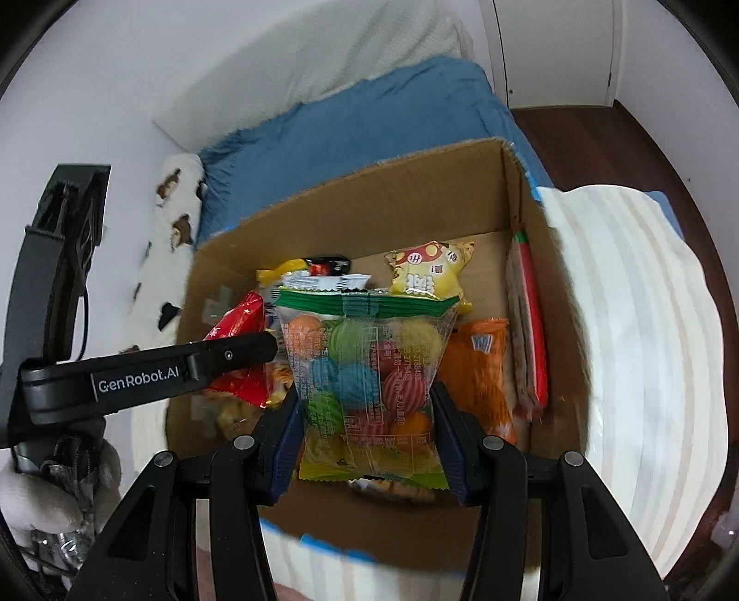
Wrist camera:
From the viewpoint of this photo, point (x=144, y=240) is 39.6 inches away.
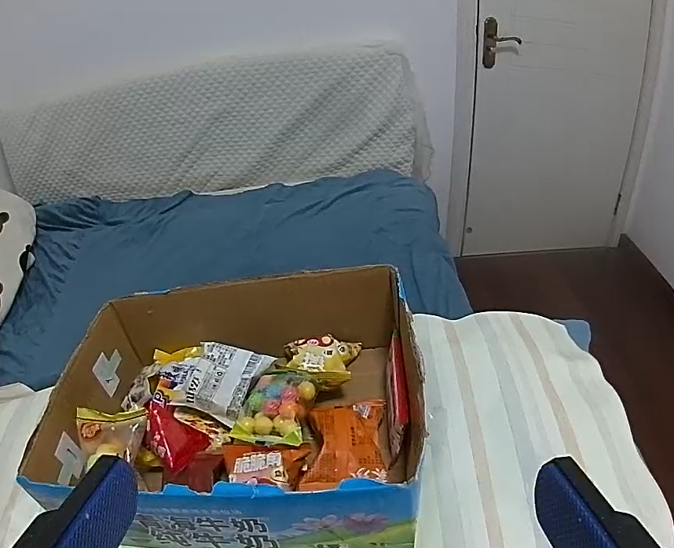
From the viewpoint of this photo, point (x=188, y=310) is 21.1 inches away.
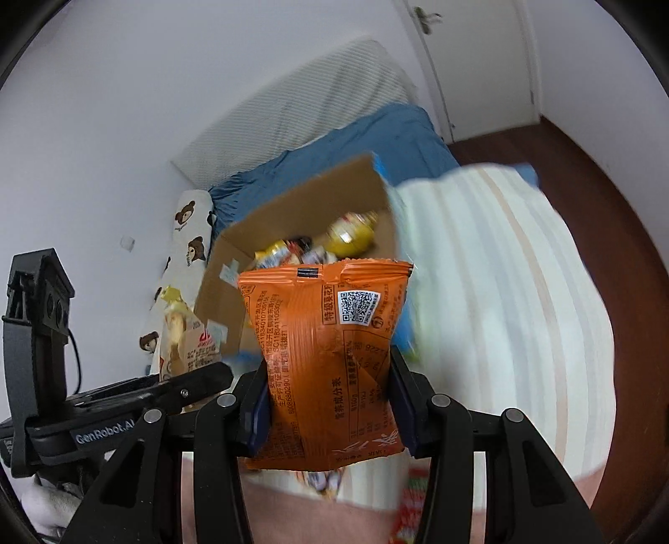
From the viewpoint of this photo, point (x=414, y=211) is 14.0 inches away.
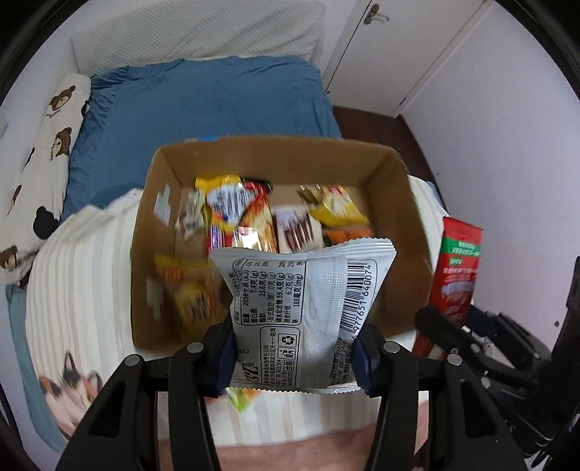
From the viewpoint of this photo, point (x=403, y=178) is 11.3 inches away.
